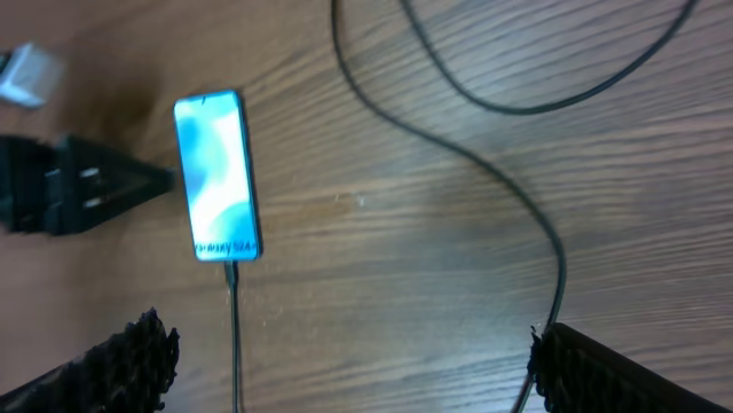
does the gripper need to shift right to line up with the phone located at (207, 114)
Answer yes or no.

No

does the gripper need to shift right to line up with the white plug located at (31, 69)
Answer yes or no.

No

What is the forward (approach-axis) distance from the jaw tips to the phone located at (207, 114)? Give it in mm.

Approximately 274 mm

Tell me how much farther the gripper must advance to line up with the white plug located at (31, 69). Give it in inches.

Approximately 8.0 in

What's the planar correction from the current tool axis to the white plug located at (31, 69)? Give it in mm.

Left: 237 mm, up: 50 mm

